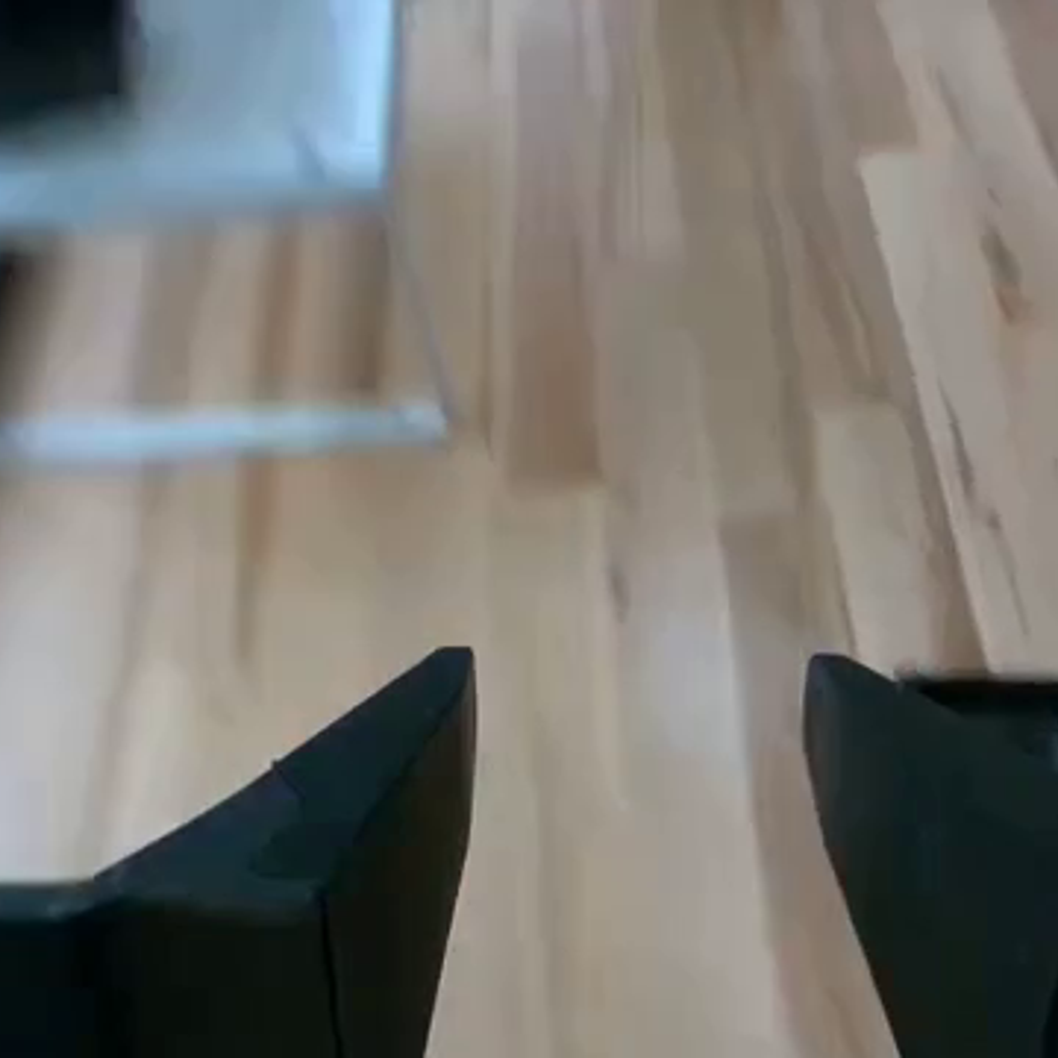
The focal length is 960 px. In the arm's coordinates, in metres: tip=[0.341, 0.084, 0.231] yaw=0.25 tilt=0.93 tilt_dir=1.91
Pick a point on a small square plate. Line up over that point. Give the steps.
Small square plate: pixel (1006, 706)
Going straight down, the gripper lands at: (690, 991)
Error right in the picture ≈ 0.111 m
Error up in the picture ≈ 0.084 m
Picture right, in the arm's axes = (cos(yaw), sin(yaw)) = (cos(0.25), sin(0.25)) = (0.969, 0.247)
Picture up, in the arm's axes = (-sin(yaw), cos(yaw)) = (-0.247, 0.969)
Move = error right * picture right + error up * picture up = 0.111 * (0.969, 0.247) + 0.084 * (-0.247, 0.969) = (0.087, 0.109) m
Goal = tip + move = (0.341, 0.084) + (0.087, 0.109) = (0.428, 0.193) m
Length of the move = sqrt(0.087^2 + 0.109^2) = 0.139 m
Lined up before the move (within 0.02 m)? 0.139 >= 0.02, so no
